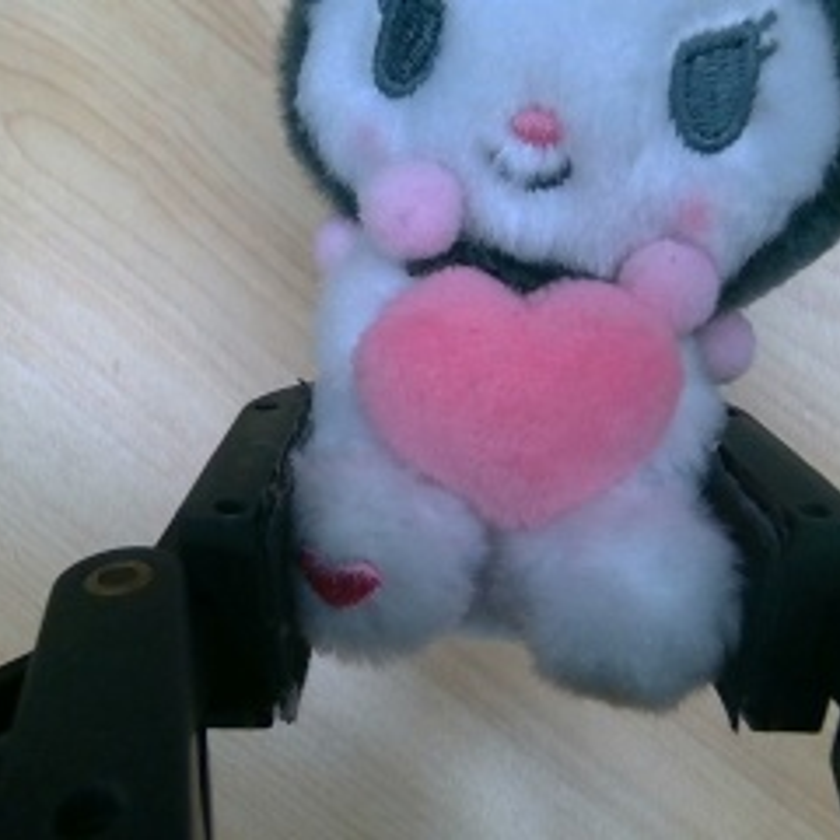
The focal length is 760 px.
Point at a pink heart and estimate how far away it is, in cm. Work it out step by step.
Location: (516, 386)
Endpoints: (403, 297), (639, 461)
Size in the image = √((639 − 403)² + (461 − 297)²) = 287 px
True size ≈ 2.5 cm
Depth = focal length × true size ÷ size in the image = 760 × 2.5 ÷ 287 = 6.6 cm
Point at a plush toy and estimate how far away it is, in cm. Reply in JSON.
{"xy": [593, 162], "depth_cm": 6.2}
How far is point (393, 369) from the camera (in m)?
0.07
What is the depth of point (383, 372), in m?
0.07
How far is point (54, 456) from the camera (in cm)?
18.5
